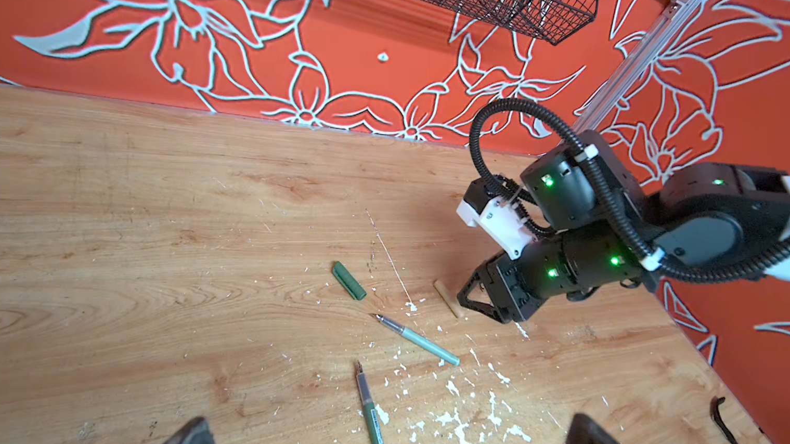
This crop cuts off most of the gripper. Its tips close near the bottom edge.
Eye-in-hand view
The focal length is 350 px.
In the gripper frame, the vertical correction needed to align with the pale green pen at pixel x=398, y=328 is 21 cm down.
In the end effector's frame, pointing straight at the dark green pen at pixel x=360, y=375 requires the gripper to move down.
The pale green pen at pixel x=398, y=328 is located 35 cm from the end effector's fingertips.
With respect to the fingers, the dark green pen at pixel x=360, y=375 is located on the left.
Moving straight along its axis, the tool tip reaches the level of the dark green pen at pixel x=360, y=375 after 22 cm.
